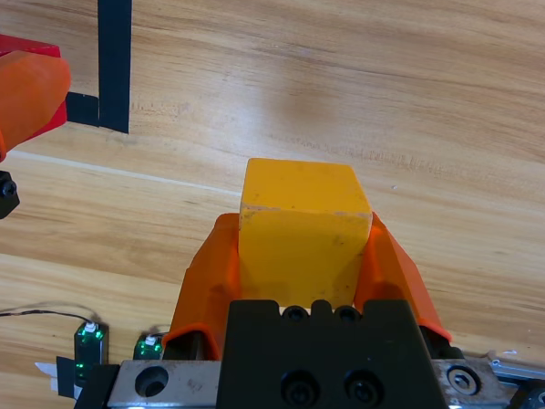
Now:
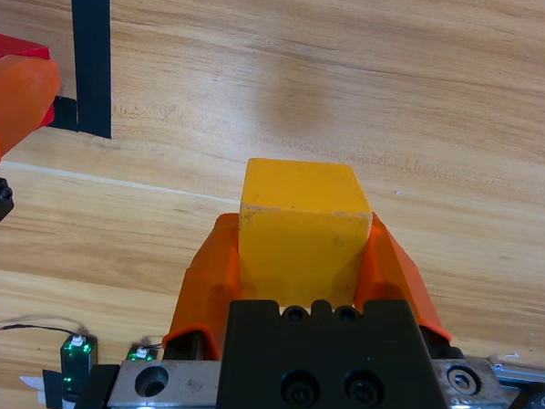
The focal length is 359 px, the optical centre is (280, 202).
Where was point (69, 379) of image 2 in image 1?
[81, 365]
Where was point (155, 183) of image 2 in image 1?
[167, 175]
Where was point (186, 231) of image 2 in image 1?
[195, 222]
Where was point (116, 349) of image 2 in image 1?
[126, 337]
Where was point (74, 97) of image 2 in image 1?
[96, 95]
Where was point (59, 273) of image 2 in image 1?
[76, 261]
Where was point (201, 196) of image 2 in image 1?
[210, 189]
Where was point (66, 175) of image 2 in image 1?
[86, 168]
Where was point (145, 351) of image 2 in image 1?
[154, 339]
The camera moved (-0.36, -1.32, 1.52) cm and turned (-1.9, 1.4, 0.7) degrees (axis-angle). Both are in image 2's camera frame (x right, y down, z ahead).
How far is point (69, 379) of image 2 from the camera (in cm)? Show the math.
In image 1: (81, 365)
Lens distortion: small
Without the rotation = (81, 365) rotated by (1.9, -1.4, -0.7) degrees = (74, 355)
Shift in y = 355 - 379 = -24 px
Pixels from centre = 355 - 202 = 153 px
Depth = (focal length * move down - pixels from centre * move ahead) / shift = (359 * (-1.32) - 153 * 1.52) / (-24) = (-473.88 - 232.56) / (-24) = -706.44 / (-24) = 29.4 cm
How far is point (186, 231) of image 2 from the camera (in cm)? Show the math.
In image 1: (195, 222)
Lens distortion: small
Without the rotation = (195, 222) rotated by (1.9, -1.4, -0.7) degrees = (186, 211)
Shift in y = 211 - 231 = -20 px
Pixels from centre = 211 - 202 = 9 px
Depth = (focal length * move down - pixels from centre * move ahead) / shift = (359 * (-1.32) - 9 * 1.52) / (-20) = (-473.88 - 13.68) / (-20) = -487.56 / (-20) = 24.4 cm
